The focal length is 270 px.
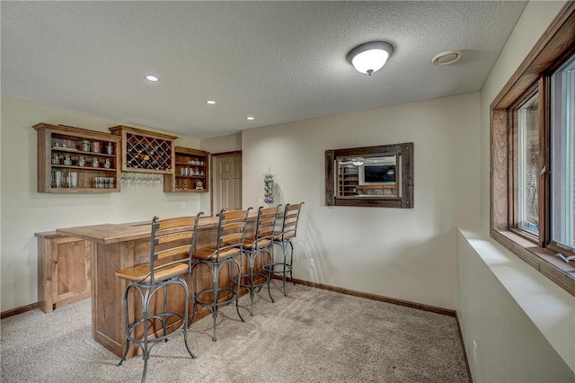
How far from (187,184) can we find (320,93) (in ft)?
10.7

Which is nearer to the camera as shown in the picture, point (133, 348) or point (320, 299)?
point (133, 348)

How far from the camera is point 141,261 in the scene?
91.2 inches

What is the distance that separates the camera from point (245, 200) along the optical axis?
4562mm

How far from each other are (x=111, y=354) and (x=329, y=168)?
304 centimetres

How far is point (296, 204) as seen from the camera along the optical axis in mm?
3670

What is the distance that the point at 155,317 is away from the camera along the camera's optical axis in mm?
2244

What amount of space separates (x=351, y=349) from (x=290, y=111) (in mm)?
2775

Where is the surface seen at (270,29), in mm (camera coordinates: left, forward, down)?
(108, 1725, -1055)

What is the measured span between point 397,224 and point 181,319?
258cm

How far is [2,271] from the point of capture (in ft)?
9.63

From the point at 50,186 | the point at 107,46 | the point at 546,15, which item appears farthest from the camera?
the point at 50,186

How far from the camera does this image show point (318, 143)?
3.82m

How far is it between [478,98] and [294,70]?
2.02 meters

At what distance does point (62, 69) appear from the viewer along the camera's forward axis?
2.27 m

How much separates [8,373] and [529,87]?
13.7 feet

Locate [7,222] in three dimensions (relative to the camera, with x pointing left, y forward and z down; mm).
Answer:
(3147, 2982, 349)

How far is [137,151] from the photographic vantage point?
13.4 ft

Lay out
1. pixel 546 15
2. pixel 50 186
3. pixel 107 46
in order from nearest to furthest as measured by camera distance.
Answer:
pixel 546 15, pixel 107 46, pixel 50 186

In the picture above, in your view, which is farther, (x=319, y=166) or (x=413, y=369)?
(x=319, y=166)

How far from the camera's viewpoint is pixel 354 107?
335cm

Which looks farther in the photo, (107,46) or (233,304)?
(233,304)

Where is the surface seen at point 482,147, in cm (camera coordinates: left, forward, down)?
(-197, 267, -44)
